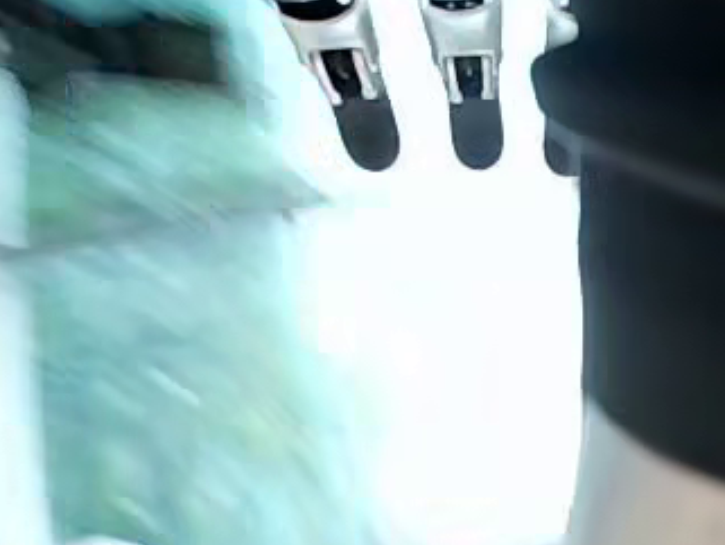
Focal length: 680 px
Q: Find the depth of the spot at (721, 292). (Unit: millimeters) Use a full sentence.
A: The camera is separated from the spot at (721, 292) by 63 millimeters.
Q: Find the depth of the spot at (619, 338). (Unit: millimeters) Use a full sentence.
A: The camera is separated from the spot at (619, 338) by 77 millimeters.
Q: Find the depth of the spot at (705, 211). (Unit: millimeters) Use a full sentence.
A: The camera is separated from the spot at (705, 211) by 61 millimeters.
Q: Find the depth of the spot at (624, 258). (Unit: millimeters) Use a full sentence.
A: The camera is separated from the spot at (624, 258) by 72 millimeters.
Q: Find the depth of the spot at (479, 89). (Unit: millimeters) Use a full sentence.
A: The camera is separated from the spot at (479, 89) by 152 millimeters.
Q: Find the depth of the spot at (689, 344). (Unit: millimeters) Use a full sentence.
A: The camera is separated from the spot at (689, 344) by 67 millimeters.
